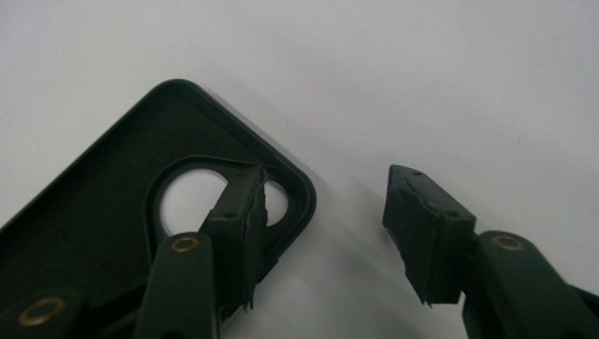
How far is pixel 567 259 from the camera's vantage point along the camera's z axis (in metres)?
0.109

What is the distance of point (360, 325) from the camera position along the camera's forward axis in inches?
4.14

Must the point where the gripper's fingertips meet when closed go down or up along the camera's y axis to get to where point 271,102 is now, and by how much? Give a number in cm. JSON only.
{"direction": "up", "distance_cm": 3.5}

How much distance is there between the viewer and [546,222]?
0.113 metres

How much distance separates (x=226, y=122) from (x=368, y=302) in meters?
0.087

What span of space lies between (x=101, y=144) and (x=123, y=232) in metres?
0.039

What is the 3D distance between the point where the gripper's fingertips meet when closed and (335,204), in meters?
0.010

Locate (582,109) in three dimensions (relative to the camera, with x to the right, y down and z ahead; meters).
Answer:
(0.116, -0.025, 0.125)

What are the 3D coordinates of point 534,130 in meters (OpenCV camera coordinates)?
(0.095, -0.016, 0.123)

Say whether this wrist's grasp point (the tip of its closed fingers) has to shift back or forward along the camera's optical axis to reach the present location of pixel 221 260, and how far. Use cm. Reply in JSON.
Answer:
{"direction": "back", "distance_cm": 4.5}

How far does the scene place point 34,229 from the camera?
112 mm

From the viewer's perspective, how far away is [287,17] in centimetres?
14.3

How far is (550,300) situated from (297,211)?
0.255 feet

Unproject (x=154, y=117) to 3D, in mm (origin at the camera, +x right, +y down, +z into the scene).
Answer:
(-61, -22, 129)

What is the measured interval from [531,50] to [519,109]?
0.101ft

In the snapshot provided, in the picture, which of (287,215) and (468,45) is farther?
(468,45)

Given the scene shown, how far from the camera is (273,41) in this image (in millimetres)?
139

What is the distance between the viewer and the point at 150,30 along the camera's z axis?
143 mm

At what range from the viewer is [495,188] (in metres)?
0.117

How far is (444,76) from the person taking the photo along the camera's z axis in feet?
0.432

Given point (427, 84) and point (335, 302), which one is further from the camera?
point (427, 84)

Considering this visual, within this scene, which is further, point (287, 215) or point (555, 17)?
point (555, 17)

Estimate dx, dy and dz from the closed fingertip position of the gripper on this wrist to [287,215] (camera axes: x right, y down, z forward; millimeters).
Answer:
(-13, 11, 3)

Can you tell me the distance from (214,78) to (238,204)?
0.081 m

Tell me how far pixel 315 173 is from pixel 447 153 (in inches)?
2.08
